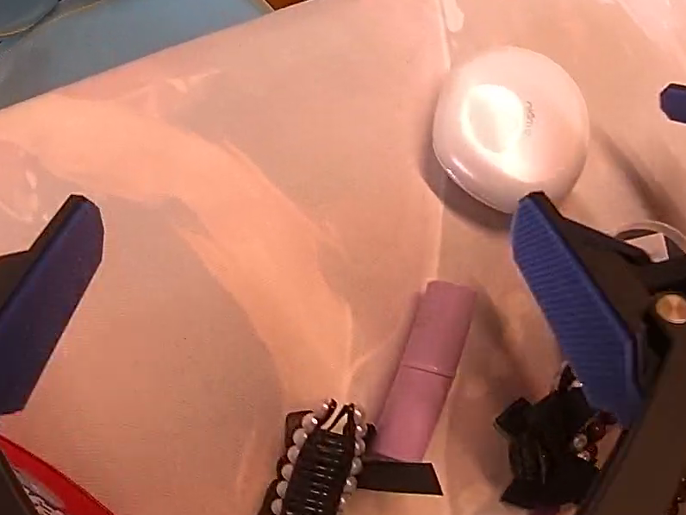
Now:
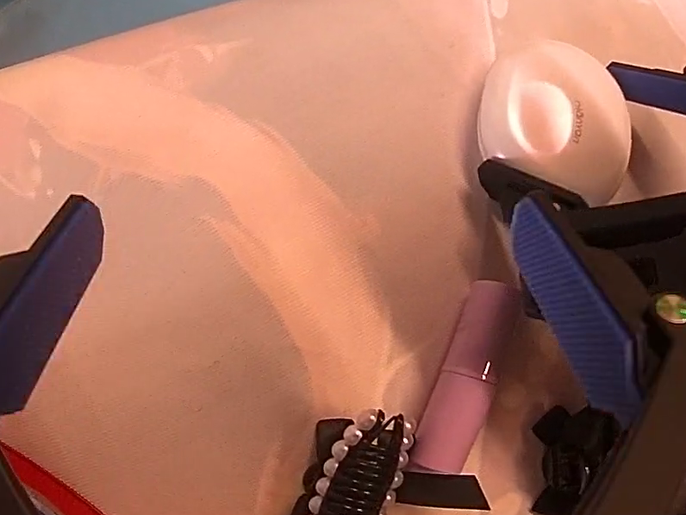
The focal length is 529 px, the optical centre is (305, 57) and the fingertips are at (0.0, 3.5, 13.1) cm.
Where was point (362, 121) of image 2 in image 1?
[322, 136]
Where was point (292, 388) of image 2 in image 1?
[263, 383]
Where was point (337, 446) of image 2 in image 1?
[298, 434]
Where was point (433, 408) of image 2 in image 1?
[392, 400]
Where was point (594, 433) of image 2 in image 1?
[555, 425]
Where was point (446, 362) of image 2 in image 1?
[404, 357]
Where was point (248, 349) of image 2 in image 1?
[223, 348]
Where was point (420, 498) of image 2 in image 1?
[380, 484]
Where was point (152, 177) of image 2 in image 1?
[133, 198]
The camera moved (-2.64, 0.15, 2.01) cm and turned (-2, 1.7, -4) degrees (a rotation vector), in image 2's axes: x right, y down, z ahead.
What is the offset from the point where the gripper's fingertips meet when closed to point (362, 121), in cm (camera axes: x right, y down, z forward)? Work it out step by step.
Match in image 1: (322, 136)
Lens distortion: small
Without the rotation = (322, 136) rotated by (2, -1.7, 4) degrees = (301, 118)
Disparity in x = 301 - 362 = -61 px
Pixels from centre = 301 - 305 = -4 px
Depth = (focal length × move right - pixels from centre × move ahead) / disparity = (529 × (-2.64) - (-4) × 2.01) / (-61) = (-1396.56 - (-8.04)) / (-61) = -1388.52 / (-61) = 22.8 cm
Right of the camera = (x - centre x) × depth / focal length = (362 - 305) × 22.8 / 529 = 2.5 cm
Down from the camera = (y - centre y) × depth / focal length = (121 - 57) × 22.8 / 529 = 2.8 cm
Offset = (right, down, depth) - fingertips = (2.5, 2.8, 22.8) - (0.0, 3.5, 13.1) = (2.5, -0.7, 9.7) cm
Between the fingers? no
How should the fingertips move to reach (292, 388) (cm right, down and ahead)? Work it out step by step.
Match in image 1: (263, 383)
Lens distortion: too large to triangulate
Depth by eye ≈ 16.6 cm
Right of the camera ≈ -0.5 cm
Down from the camera ≈ 12.1 cm
Offset = (right, down, depth) - fingertips = (-0.5, 12.1, 16.6) - (0.0, 3.5, 13.1) = (-0.5, 8.6, 3.5) cm
Between the fingers? no
